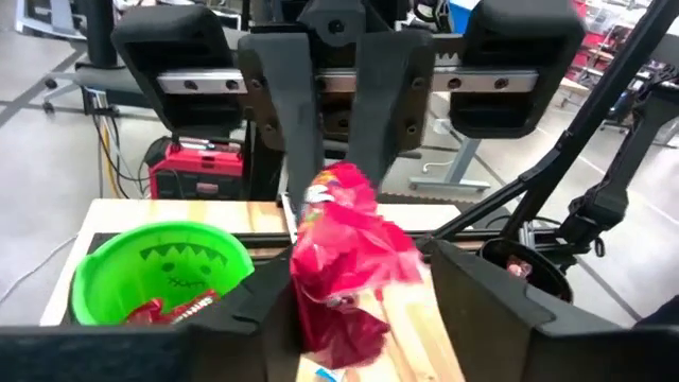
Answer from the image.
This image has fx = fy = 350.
Lining up the fingers on the red candy packet near (354, 253) means moving them seven millimetres to the left and fifteen millimetres up.
